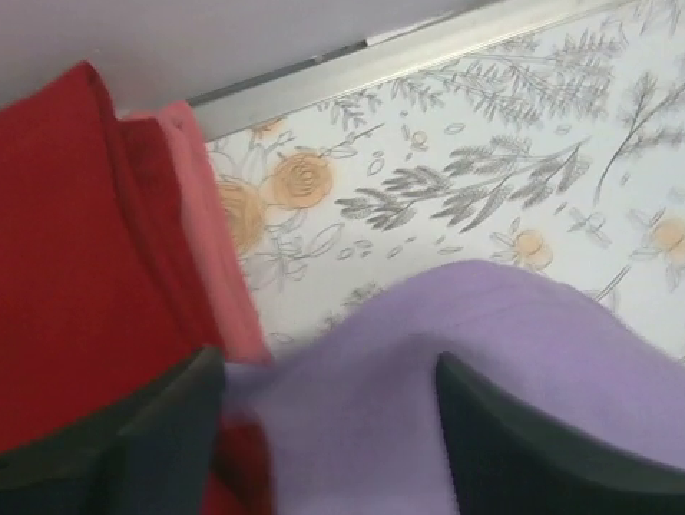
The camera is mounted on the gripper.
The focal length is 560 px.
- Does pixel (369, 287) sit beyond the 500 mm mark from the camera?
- no
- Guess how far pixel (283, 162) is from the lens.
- approximately 266 mm
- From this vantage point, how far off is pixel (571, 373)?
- approximately 207 mm
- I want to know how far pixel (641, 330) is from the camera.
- approximately 231 mm
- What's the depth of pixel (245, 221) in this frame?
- approximately 261 mm
